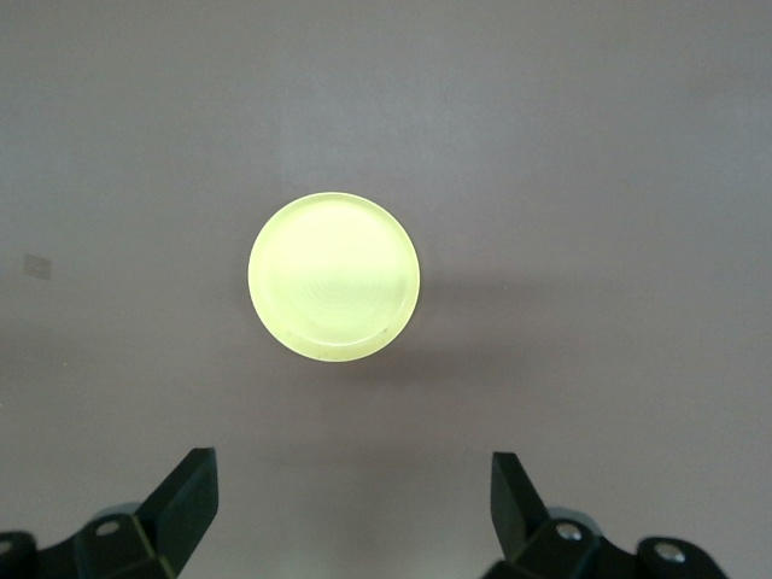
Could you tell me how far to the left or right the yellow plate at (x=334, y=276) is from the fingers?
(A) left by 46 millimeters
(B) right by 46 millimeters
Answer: A
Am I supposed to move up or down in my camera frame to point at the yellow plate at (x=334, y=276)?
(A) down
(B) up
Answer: B
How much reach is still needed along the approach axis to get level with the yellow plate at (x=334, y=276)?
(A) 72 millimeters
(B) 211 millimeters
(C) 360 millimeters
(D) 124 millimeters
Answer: C
